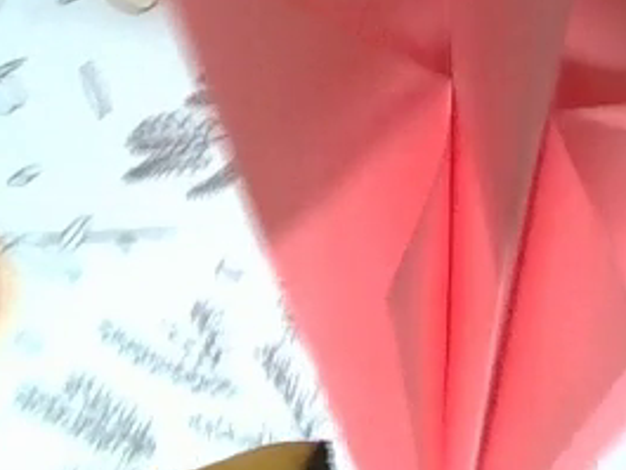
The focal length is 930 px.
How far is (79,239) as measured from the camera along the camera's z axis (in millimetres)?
162

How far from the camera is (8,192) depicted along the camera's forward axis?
0.161 meters

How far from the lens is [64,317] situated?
0.550 feet

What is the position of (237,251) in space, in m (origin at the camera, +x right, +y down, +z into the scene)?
(-0.012, 0.002, 0.158)

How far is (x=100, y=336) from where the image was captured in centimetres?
16.8

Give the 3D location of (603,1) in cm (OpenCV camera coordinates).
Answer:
(3.5, -2.8, 10.6)

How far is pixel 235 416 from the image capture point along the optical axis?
0.555 ft

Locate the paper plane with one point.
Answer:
(551, 36)

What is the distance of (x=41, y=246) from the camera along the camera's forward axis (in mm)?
164

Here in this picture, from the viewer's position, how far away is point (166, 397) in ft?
0.558

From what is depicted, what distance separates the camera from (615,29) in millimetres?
106
